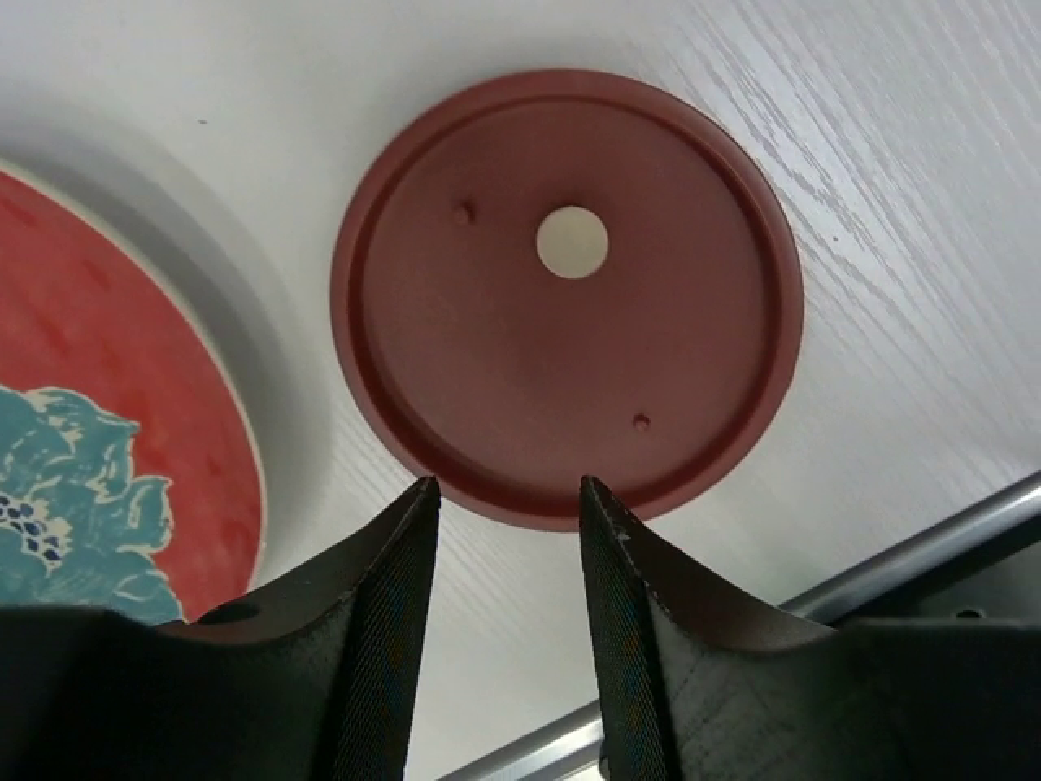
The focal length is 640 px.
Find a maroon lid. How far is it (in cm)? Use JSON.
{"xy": [511, 378], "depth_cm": 21.1}
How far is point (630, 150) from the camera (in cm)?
17.8
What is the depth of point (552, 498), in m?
0.22
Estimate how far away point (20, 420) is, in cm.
24.4
